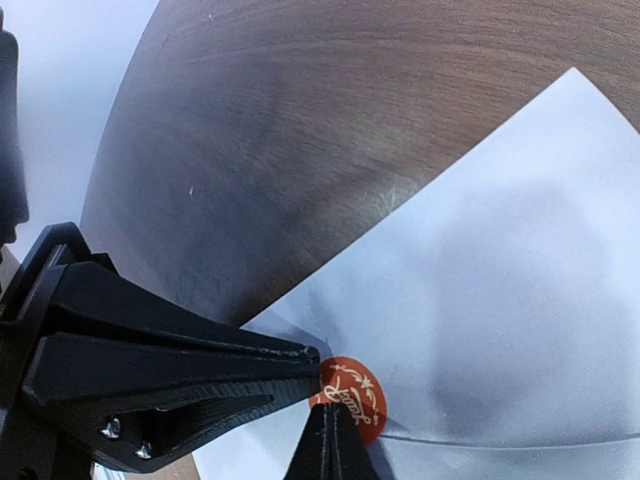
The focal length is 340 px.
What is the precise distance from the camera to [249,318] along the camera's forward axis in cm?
13.1

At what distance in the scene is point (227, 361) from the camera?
81 millimetres

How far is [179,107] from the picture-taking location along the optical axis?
0.212 meters

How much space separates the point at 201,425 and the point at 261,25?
0.190 metres

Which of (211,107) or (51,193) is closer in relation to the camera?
(211,107)

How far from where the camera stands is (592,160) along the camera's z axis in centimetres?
6.1

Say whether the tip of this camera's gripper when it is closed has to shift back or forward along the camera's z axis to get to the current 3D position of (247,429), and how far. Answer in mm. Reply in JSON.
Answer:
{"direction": "forward", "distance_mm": 33}

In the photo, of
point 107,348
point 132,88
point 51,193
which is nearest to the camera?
point 107,348

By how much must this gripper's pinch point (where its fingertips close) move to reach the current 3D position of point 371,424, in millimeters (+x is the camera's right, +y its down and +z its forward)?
(12, 0, -3)

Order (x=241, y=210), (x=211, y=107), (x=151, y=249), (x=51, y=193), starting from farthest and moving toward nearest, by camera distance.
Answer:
(x=51, y=193) > (x=151, y=249) > (x=211, y=107) > (x=241, y=210)

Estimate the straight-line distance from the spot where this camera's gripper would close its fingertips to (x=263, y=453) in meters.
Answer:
0.049

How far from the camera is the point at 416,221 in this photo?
3.58 inches

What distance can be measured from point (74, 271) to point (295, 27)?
0.138 metres

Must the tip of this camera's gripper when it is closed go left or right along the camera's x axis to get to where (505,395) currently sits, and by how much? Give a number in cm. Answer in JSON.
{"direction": "right", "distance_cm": 4.2}

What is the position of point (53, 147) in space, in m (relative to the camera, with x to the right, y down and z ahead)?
(-0.412, -0.138, 0.388)

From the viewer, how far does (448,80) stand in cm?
8.8

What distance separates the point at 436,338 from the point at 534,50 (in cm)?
8.4

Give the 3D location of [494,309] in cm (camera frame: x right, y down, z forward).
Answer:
(4.1, 1.7, 7.4)

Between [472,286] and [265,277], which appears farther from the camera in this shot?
[265,277]

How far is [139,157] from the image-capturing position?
10.02 inches

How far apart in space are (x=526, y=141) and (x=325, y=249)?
69mm

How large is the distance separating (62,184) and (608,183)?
0.596m

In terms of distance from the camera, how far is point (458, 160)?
8.5 cm

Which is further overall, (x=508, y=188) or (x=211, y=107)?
(x=211, y=107)

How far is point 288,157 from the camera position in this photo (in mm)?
128

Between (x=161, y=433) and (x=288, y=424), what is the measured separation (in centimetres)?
4.6

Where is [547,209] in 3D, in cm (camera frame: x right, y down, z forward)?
(5.3, -0.7, 6.8)
